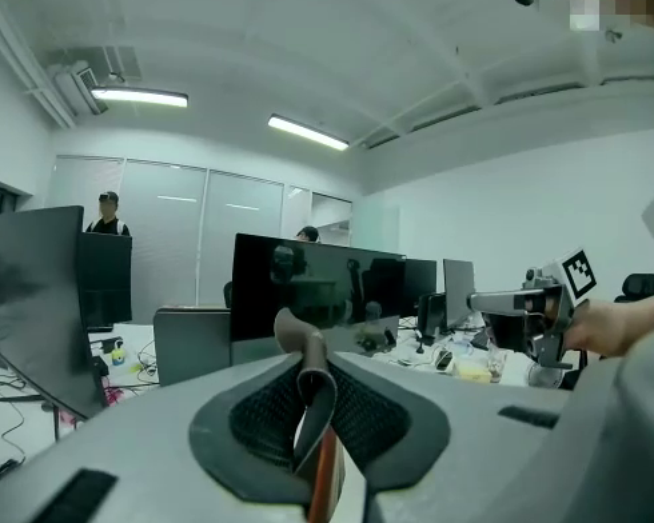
<question>The surface at (148, 343) — depth?
1) 3.5 ft 2) 2.1 ft</question>
<answer>2</answer>
<question>Distance between the surface at (294, 194) and the surface at (358, 194) please
1) 4.8 ft 2) 44.1 ft 3) 10.0 ft 4) 21.0 ft</question>
<answer>1</answer>
<question>How far is the surface at (351, 80) from where the picture was taken?
1) 2.2 ft 2) 1.2 ft 3) 7.5 ft 4) 4.1 ft</question>
<answer>3</answer>
<question>What's the range from the camera to the surface at (223, 108)?
1) 4.3 ft 2) 2.3 ft 3) 8.0 ft</question>
<answer>3</answer>
<question>How far does the camera sit from the surface at (334, 180)?
1) 53.3 ft 2) 111.9 ft 3) 25.3 ft 4) 12.1 ft</question>
<answer>4</answer>
